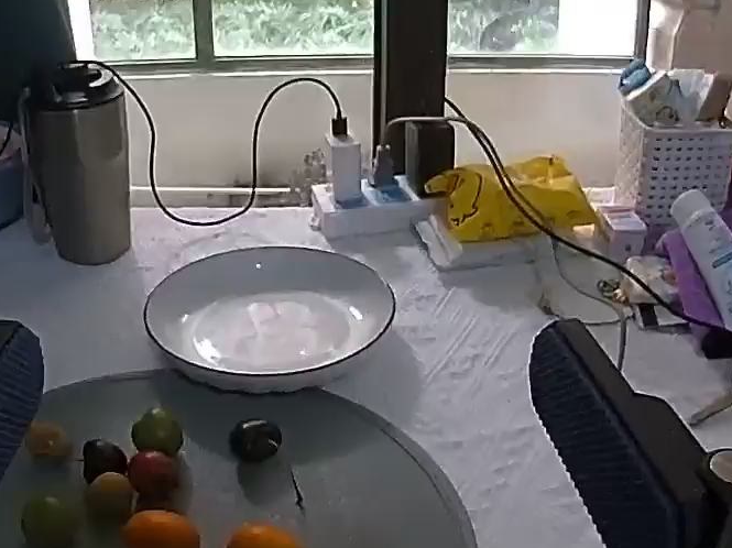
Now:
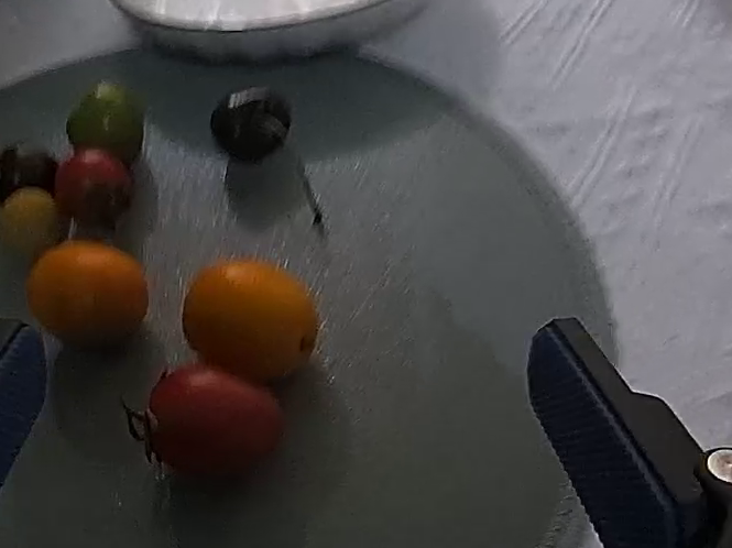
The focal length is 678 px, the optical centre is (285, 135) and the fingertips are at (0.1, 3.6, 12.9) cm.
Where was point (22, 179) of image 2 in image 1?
[104, 465]
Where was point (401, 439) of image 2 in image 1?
out of view
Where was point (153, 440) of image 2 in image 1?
out of view
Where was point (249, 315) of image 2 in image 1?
out of view
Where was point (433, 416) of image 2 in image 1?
out of view
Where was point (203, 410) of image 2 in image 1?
out of view
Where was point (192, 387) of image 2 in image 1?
out of view
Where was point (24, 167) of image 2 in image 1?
[103, 457]
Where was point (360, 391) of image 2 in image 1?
out of view
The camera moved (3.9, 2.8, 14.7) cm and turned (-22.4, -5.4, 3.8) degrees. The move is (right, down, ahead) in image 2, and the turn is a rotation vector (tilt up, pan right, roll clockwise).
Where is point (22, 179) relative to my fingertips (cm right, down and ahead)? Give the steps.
Match in image 1: (104, 465)
Lens distortion: noticeable, but triangulation still works here
Corrected for the turn = (104, 465) rotated by (22.4, 5.4, -3.8) degrees = (197, 182)
Shift in x = 197 - 22 = 175 px
Pixels from centre = 197 - 285 = -88 px
Depth = (focal length * move right - pixels from centre * move ahead) / shift = (678 * 3.9 - (-88) * 14.7) / 175 = (2644.2 - (-1293.6)) / 175 = 3937.8 / 175 = 22.5 cm
Right of the camera: about -9.2 cm
Down from the camera: about 1.6 cm
Offset = (right, down, depth) - fingertips = (-9.2, 1.6, 22.5) - (0.1, 3.6, 12.9) = (-9.3, -2.0, 9.6) cm
Would the fingertips close on that exact spot? no
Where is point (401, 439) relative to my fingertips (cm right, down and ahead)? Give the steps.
Match in image 1: out of view, so can't triangulate
Depth by eye: about 16.4 cm
Right of the camera: about 3.1 cm
Down from the camera: about 8.0 cm
Offset = (right, down, depth) - fingertips = (3.1, 8.0, 16.4) - (0.1, 3.6, 12.9) = (3.0, 4.4, 3.5) cm
Would the fingertips close on that exact spot? no
